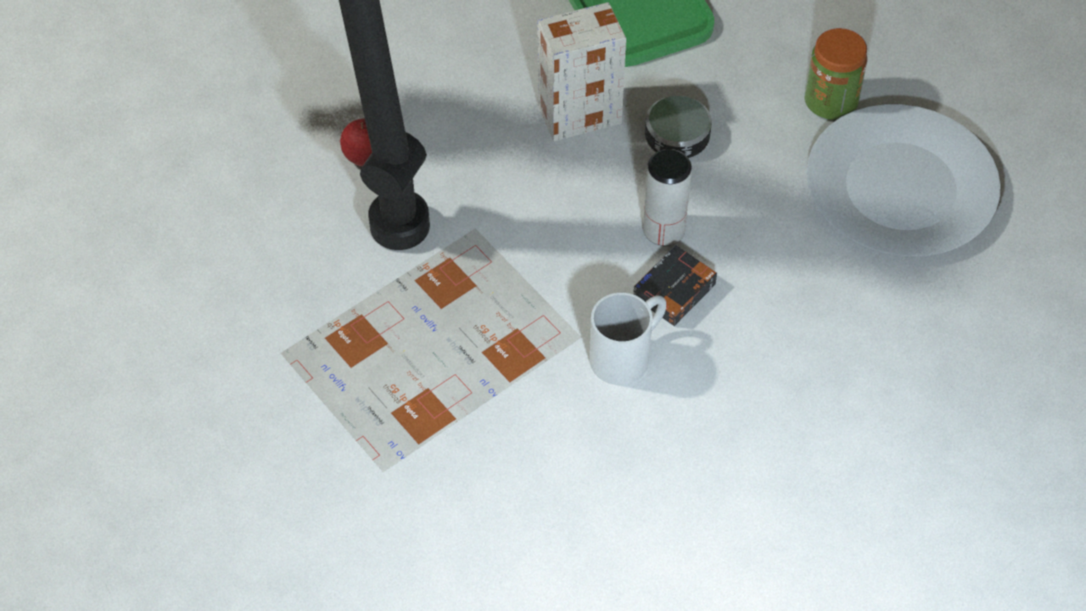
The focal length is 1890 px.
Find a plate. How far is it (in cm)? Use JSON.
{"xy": [903, 180], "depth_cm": 241.3}
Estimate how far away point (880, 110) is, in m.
2.46
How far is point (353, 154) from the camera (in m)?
2.40
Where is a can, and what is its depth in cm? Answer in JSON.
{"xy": [667, 197], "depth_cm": 227.3}
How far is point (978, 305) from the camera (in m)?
2.31
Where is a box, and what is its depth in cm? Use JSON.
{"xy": [580, 70], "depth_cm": 235.6}
